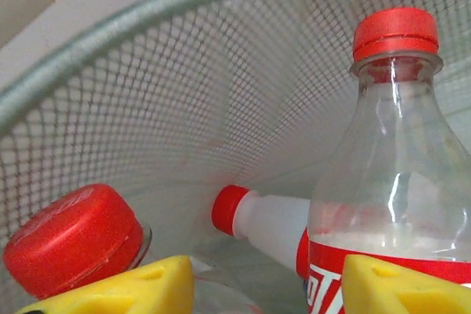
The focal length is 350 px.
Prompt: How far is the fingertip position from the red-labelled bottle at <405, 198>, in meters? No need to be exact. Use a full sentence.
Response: The straight-line distance between the gripper tips and the red-labelled bottle at <405, 198> is 0.05 meters.

